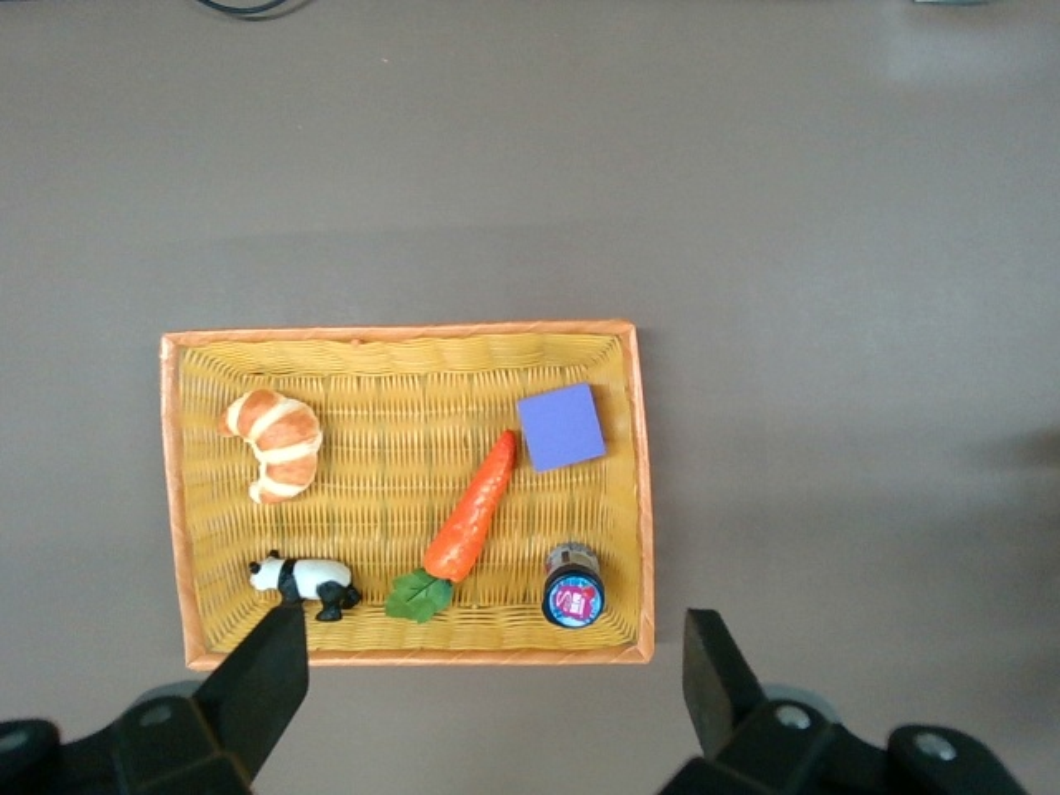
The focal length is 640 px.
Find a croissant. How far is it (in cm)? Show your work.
Location: (274, 423)
Edge pixels: (251, 391), (301, 492)
Apparent size = √((301 − 251)² + (492 − 391)²) = 113 px
Real size ≈ 9.7 cm
Distance from the camera = focal length × real size / apparent size = 640 × 9.7 / 113 = 54.9 cm
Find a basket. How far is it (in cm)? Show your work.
Location: (414, 401)
Edge pixels: (170, 503), (648, 490)
Apparent size = √((648 − 170)² + (503 − 490)²) = 478 px
Real size ≈ 39.7 cm
Distance from the camera = focal length × real size / apparent size = 640 × 39.7 / 478 = 53.2 cm
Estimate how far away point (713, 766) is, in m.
0.087
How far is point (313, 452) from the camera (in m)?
0.557
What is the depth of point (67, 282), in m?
0.587
